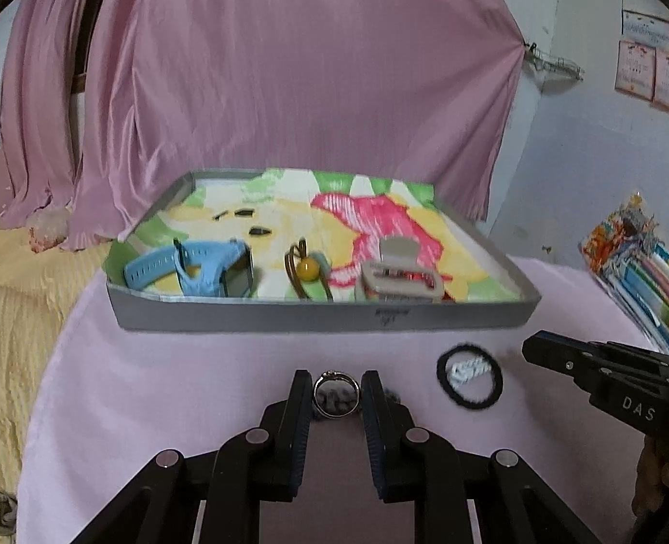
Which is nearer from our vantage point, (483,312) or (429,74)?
(483,312)

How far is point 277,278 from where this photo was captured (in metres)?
0.228

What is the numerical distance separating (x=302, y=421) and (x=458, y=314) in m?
0.156

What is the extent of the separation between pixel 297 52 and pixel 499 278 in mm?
882

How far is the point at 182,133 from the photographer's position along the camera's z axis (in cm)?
73.8

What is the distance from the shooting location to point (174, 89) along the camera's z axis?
668mm

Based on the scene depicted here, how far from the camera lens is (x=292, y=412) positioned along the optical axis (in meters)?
0.083

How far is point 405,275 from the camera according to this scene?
217 millimetres

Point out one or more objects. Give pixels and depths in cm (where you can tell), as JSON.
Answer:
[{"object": "grey tray", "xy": [321, 317], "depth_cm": 17.7}, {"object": "yellow bead", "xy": [307, 270], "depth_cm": 22.2}, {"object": "blue watch", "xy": [196, 270]}]

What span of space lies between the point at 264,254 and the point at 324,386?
14.5cm

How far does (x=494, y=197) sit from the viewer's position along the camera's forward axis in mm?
1275

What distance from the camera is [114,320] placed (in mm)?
162

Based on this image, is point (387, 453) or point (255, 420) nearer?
point (387, 453)

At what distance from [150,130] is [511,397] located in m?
0.982

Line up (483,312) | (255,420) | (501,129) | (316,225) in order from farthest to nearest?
1. (501,129)
2. (316,225)
3. (483,312)
4. (255,420)

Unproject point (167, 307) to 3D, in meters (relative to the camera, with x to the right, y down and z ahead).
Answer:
(-0.096, 0.018, 0.151)

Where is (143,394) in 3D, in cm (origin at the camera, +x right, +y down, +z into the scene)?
(-10.4, 6.3, 12.7)

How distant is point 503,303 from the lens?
0.673 feet
